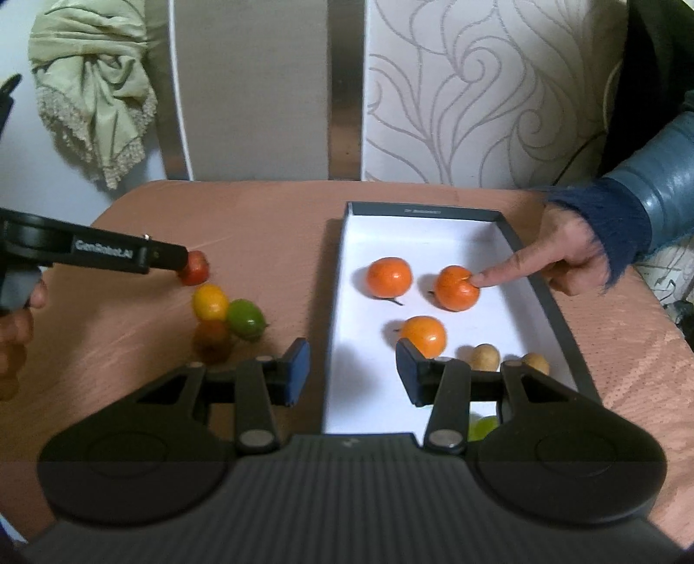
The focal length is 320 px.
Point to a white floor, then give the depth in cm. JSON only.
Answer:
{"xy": [438, 234], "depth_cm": 35.1}

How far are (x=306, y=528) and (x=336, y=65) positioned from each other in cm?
52.6

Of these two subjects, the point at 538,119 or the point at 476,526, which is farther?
the point at 538,119

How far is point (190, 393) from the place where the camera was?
6.9cm

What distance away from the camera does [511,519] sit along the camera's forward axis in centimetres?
3.3

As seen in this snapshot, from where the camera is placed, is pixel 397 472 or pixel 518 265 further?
pixel 518 265

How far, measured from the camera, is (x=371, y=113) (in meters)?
0.531

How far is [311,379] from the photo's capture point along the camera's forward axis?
218 mm

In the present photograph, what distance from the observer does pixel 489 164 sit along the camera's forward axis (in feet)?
1.859

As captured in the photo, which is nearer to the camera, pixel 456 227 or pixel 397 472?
pixel 397 472

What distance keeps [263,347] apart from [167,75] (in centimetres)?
52.0

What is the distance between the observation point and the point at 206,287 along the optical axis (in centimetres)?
24.9

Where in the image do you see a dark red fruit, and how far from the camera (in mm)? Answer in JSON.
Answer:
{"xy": [211, 336], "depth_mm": 214}

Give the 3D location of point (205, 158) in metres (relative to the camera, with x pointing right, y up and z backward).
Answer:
(-0.278, 0.208, -0.544)

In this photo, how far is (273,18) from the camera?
0.385 metres

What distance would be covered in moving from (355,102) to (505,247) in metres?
0.323

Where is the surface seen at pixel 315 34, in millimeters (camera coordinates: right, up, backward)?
(-56, 362, -402)

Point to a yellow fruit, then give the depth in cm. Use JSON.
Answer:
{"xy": [210, 302], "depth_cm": 24.0}

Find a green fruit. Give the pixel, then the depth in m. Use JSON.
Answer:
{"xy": [482, 427], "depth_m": 0.163}

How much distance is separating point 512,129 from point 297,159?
0.404m

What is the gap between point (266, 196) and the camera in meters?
0.443
